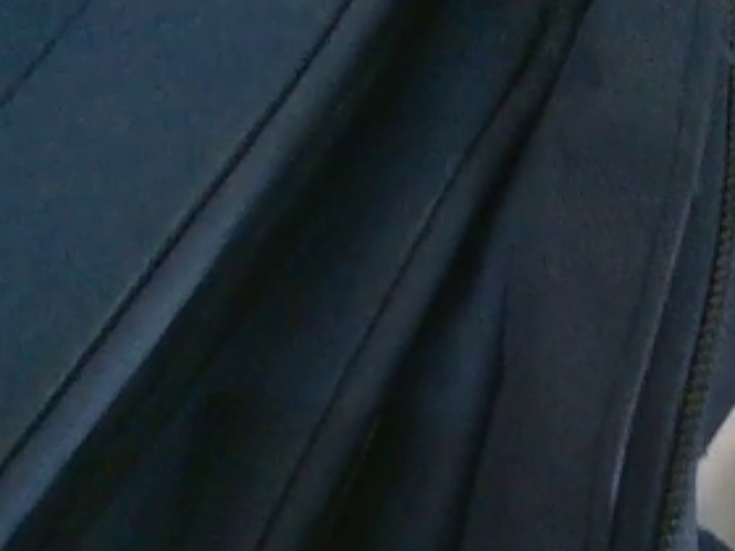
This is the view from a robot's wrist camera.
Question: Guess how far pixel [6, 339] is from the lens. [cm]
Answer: 11.7 cm

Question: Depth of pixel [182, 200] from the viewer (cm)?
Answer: 12.1 cm

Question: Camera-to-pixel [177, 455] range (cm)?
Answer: 12.4 cm

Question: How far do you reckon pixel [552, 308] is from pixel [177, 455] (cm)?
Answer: 4.7 cm

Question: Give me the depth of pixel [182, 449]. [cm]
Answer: 12.4 cm

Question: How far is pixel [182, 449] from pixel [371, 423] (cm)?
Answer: 2.2 cm

